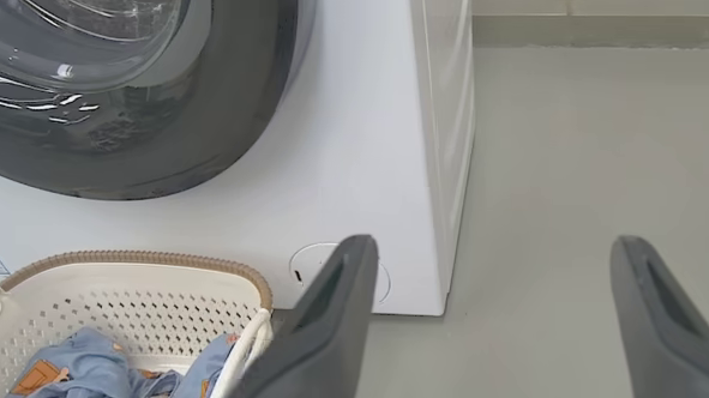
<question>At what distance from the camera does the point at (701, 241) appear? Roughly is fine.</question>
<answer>The camera is 68cm from the point at (701, 241).</answer>
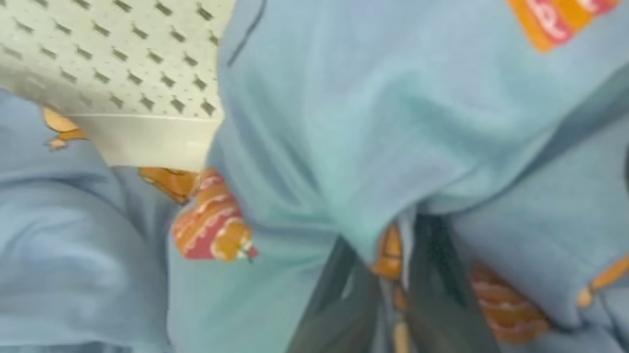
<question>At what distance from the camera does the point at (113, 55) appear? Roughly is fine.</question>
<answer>The camera is 19cm from the point at (113, 55).</answer>
